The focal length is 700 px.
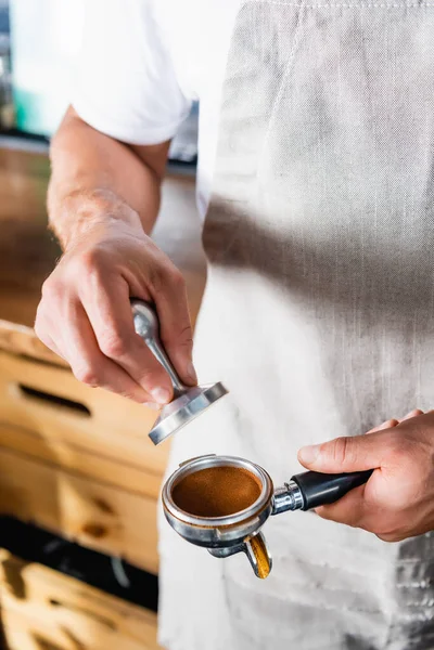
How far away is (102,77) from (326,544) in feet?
2.25

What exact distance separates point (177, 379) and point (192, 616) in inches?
21.8

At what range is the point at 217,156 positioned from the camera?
2.72 feet

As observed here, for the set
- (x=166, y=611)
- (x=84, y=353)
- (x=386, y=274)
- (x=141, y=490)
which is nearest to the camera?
(x=84, y=353)

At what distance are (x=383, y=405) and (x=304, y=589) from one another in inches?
11.8

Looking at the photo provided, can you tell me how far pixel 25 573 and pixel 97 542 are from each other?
16 cm

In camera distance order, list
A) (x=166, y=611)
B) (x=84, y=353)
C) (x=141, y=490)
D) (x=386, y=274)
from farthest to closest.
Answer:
(x=141, y=490), (x=166, y=611), (x=386, y=274), (x=84, y=353)

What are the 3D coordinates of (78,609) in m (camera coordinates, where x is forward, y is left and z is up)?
(1.50, 0.30, -0.61)

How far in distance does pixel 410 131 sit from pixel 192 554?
0.64m

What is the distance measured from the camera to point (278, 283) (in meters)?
0.84

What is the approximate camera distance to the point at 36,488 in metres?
1.63

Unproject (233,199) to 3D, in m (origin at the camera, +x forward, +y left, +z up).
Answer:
(0.84, -0.02, 0.15)

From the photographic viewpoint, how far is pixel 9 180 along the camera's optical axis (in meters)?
2.07

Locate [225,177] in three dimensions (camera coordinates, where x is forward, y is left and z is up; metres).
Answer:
(0.83, -0.01, 0.18)

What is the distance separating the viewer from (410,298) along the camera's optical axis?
30.3 inches

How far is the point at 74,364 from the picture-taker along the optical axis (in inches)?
25.2

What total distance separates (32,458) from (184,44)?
106 cm

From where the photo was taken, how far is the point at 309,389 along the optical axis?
33.8 inches

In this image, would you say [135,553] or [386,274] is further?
[135,553]

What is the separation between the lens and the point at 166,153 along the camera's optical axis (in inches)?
42.1

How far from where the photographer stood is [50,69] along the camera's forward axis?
6.61 feet

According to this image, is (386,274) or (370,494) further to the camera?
(386,274)

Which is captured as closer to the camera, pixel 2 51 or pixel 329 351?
pixel 329 351
